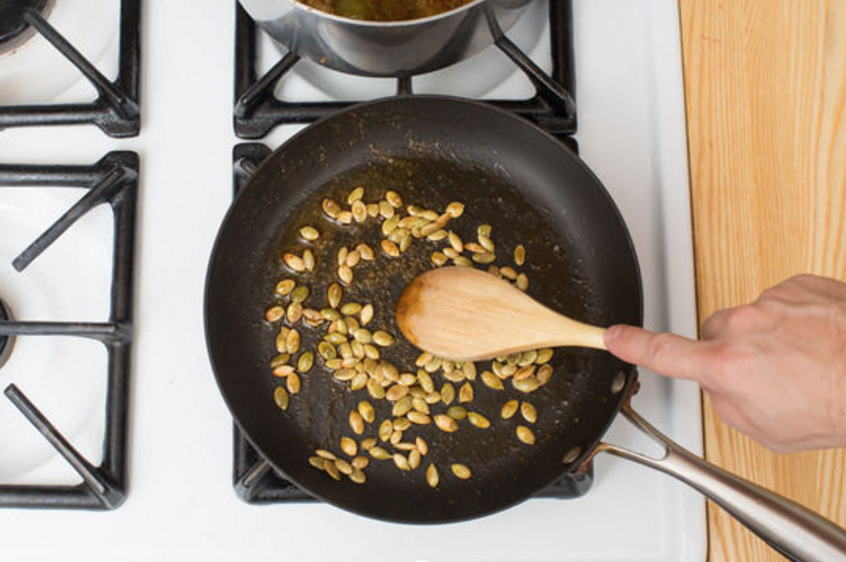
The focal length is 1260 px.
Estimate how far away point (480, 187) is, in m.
0.82
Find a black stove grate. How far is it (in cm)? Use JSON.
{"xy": [254, 464], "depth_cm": 75.7}
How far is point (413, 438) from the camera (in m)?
0.78
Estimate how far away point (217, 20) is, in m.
0.82
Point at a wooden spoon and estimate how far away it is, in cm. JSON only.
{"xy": [483, 316], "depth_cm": 75.9}
